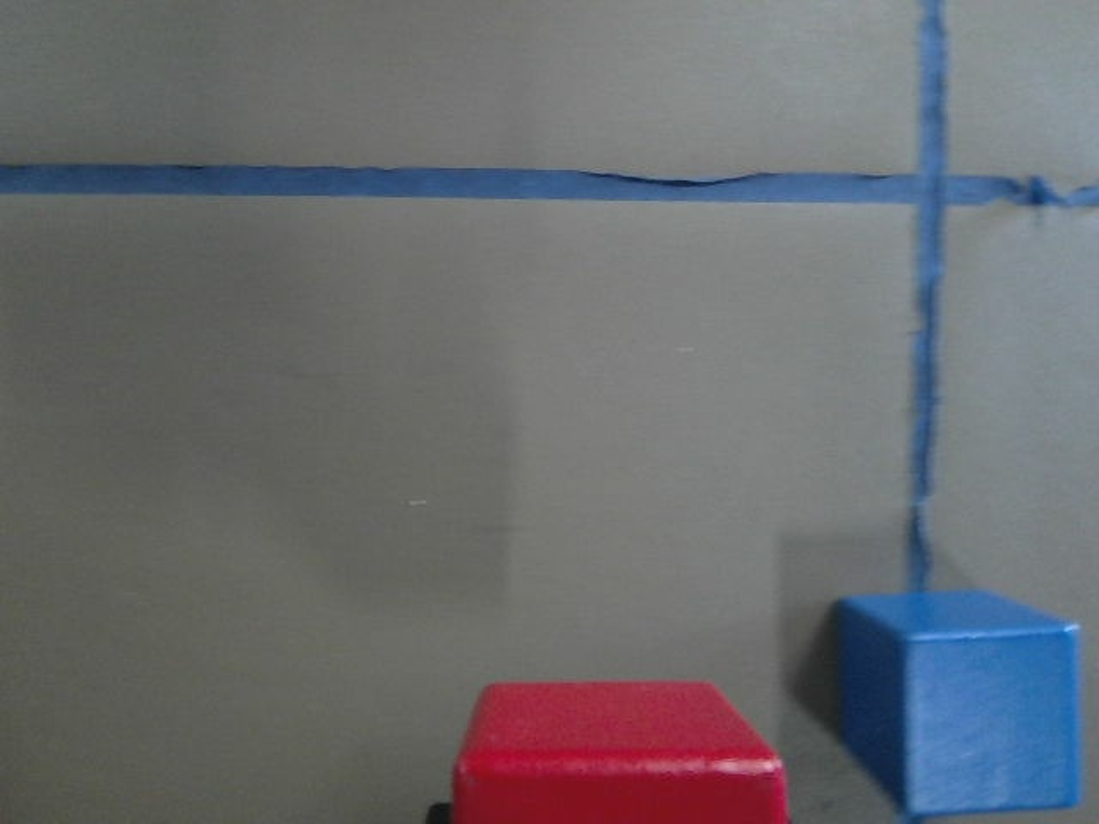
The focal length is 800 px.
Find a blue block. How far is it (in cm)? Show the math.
Pixel: (960, 696)
Endpoints: (841, 707), (1079, 701)
Size in pixels = √((1079 - 841)² + (707 - 701)²) = 238 px
Real size ≈ 6.7 cm
Depth = focal length · real size / size in pixels = 800 · 6.7 / 238 = 22.5 cm
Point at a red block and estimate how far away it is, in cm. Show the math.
Pixel: (619, 756)
Endpoints: (459, 752), (777, 752)
Size in pixels = 777 - 459 = 318 px
Real size ≈ 5.2 cm
Depth = focal length · real size / size in pixels = 800 · 5.2 / 318 = 13.1 cm
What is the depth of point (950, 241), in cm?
26.5
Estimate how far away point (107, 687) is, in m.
0.26
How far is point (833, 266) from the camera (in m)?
0.26
